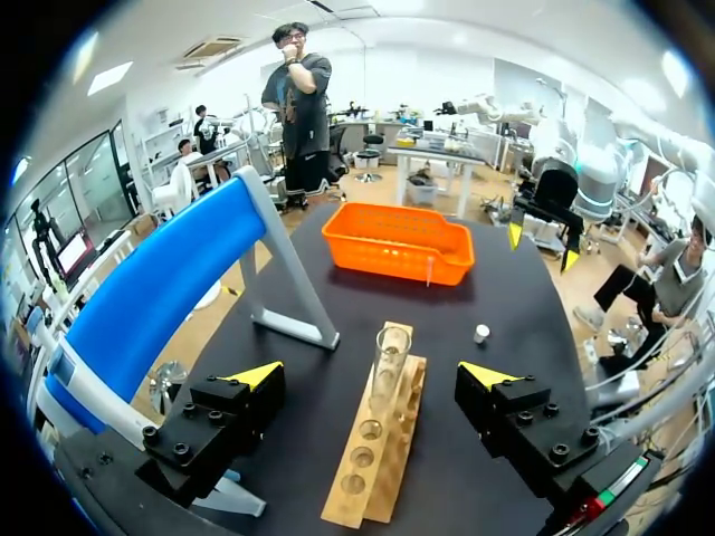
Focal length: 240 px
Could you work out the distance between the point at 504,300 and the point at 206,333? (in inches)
62.9 in
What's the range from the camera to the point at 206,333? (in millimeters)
1254 mm
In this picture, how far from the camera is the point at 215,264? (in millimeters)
180 mm
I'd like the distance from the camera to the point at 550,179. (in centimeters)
26.1 cm
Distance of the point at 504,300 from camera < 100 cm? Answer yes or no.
yes
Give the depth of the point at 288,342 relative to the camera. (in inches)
14.5 in
